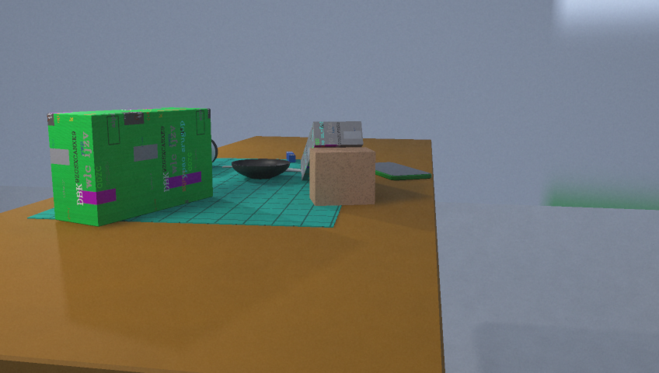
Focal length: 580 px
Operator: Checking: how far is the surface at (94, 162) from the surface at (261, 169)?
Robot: 0.329 m
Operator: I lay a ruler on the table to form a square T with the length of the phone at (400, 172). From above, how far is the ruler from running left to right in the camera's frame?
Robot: 20°
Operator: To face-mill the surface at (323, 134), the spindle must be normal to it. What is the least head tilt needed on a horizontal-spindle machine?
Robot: 26°
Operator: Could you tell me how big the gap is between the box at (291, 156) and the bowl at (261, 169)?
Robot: 0.138 m
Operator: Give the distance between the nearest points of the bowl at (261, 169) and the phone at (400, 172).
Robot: 0.148 m
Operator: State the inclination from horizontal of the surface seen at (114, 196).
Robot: 90°
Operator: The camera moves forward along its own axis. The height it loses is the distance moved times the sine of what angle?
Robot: 10°
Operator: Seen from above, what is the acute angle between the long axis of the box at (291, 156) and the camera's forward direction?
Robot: 10°
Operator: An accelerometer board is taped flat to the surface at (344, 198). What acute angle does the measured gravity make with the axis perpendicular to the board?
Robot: 90°
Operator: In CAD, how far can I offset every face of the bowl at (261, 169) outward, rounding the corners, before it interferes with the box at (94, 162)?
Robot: 0.122 m
